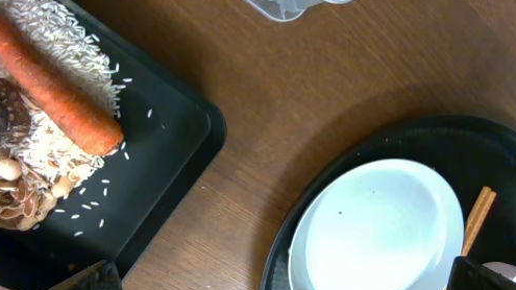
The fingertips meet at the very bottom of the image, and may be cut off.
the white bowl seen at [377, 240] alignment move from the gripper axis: Right 0.092 metres, then down 0.154 metres.
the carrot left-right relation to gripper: Left.
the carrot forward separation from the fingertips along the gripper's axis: 0.142 metres.
